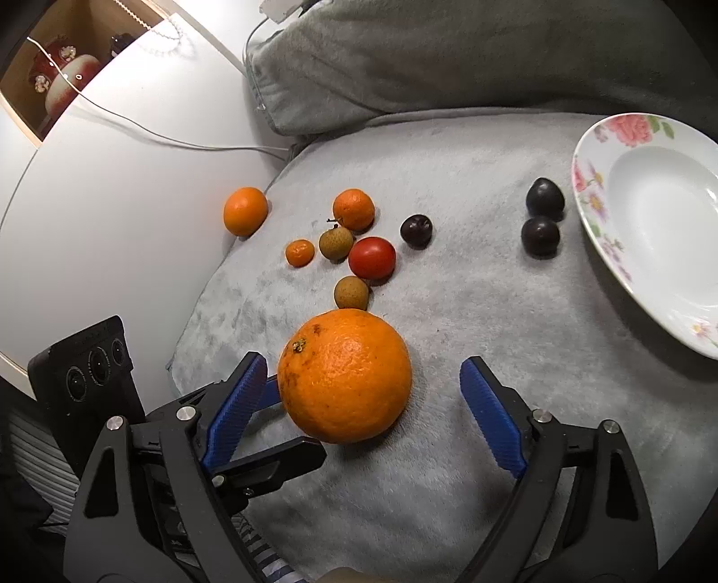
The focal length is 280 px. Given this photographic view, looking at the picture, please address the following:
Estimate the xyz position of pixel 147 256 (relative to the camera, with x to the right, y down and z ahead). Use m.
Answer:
(-0.311, -0.039, 0.315)

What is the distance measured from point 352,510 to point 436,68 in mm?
370

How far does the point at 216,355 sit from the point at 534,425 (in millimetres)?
294

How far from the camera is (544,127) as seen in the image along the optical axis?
17.4 centimetres

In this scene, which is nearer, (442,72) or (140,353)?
(442,72)

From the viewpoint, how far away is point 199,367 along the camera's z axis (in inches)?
10.85

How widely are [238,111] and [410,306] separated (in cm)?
42.5

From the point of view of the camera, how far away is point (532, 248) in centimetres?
13.4

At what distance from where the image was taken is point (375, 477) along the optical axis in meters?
0.12

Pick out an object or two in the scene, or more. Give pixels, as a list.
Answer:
- plate (646, 210)

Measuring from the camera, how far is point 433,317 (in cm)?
15.9

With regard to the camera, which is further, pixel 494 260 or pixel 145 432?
pixel 494 260

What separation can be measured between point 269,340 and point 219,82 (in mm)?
418

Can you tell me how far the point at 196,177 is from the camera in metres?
0.35

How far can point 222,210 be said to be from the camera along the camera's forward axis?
393 millimetres

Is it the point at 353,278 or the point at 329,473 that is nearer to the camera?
the point at 329,473

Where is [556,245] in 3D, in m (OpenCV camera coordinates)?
(0.110, -0.021, 0.126)

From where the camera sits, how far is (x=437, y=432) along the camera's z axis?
121 millimetres
